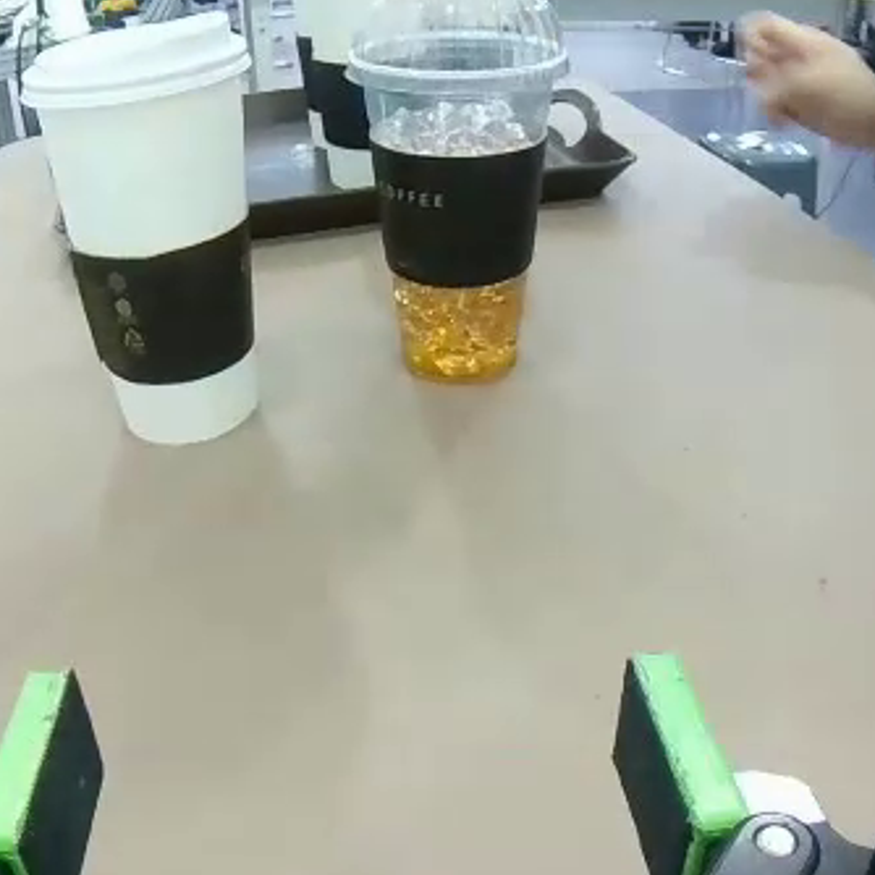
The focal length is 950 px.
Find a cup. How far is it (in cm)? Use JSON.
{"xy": [457, 58], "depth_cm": 35.2}
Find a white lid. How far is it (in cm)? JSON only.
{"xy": [134, 64], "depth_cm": 30.7}
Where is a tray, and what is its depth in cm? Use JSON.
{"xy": [281, 116], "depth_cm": 79.5}
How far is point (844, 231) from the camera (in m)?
2.959
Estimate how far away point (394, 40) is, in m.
0.355
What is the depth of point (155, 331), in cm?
36.0
